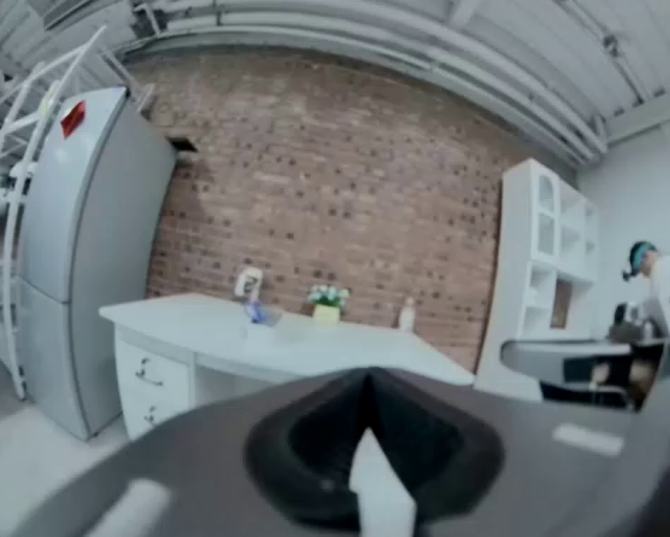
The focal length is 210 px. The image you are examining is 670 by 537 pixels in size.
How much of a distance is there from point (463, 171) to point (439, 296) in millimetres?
863

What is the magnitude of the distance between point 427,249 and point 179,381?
4.183 feet

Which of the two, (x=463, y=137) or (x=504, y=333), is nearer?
(x=504, y=333)

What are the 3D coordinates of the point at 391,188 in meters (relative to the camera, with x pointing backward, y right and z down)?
(-1.161, 0.319, -0.468)

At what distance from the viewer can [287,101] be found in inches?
44.18

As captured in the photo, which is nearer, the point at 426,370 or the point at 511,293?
the point at 426,370

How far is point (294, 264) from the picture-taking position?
1.124m

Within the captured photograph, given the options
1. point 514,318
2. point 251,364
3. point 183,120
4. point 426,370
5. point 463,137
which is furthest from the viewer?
point 463,137

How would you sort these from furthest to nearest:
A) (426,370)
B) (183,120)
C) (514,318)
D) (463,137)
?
(463,137), (183,120), (514,318), (426,370)

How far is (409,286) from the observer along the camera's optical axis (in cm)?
116.6

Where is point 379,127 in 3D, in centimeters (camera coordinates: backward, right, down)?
(-116.0, 26.0, -88.3)

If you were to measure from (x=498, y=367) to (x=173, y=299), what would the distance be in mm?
1747

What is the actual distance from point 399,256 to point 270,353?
857 mm

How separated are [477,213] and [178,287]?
188.1 cm

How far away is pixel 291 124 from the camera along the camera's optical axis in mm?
1124

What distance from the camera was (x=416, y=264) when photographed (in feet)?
3.838

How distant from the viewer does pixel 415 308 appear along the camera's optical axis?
116.8 cm

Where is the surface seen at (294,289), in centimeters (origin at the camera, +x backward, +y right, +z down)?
(-112.3, -21.3, 10.8)

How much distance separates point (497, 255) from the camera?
3.991ft

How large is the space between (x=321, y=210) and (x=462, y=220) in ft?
2.890

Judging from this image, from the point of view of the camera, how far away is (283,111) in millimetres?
1121

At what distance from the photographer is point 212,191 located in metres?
1.095

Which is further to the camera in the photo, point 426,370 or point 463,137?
point 463,137
